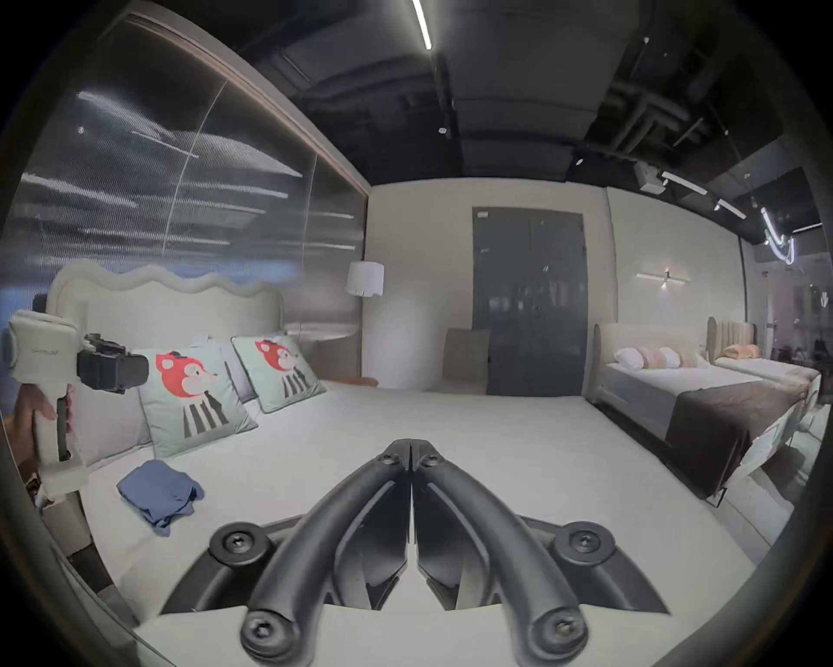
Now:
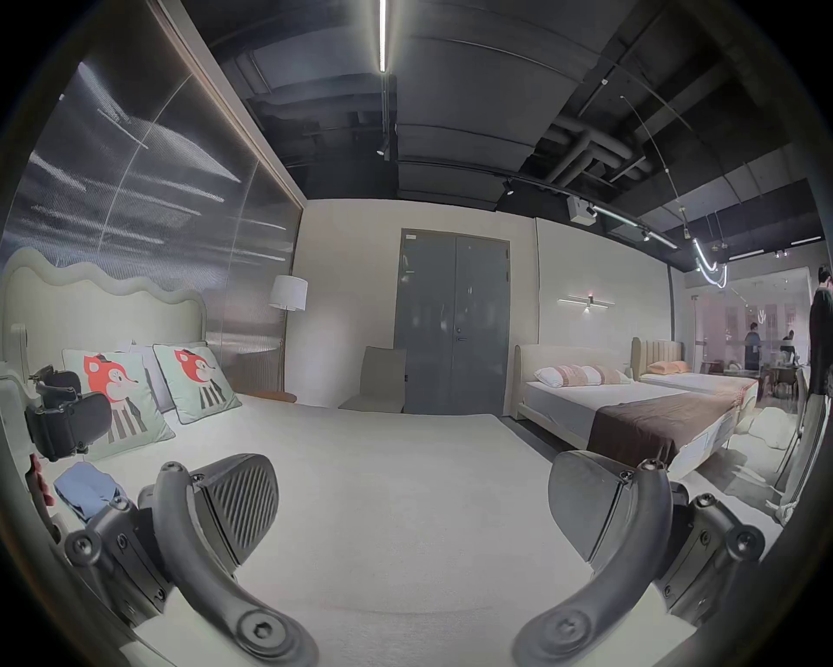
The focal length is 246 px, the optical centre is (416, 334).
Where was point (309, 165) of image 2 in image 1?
[366, 153]
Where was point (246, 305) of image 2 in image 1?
[322, 294]
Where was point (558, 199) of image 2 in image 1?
[624, 167]
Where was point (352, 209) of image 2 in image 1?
[418, 192]
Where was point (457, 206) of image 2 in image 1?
[524, 180]
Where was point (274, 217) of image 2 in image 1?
[340, 206]
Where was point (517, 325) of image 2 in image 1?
[596, 303]
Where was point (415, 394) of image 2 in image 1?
[497, 377]
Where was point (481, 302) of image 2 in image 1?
[559, 279]
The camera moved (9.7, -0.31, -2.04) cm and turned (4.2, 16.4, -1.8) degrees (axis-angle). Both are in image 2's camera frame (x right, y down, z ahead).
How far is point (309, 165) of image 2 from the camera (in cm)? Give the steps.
Match in image 1: (366, 153)
Lens distortion: too large to triangulate
Depth by eye ~ 288.3 cm
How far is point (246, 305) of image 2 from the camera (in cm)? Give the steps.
Match in image 1: (322, 294)
Lens distortion: too large to triangulate
Depth by eye ~ 197.0 cm
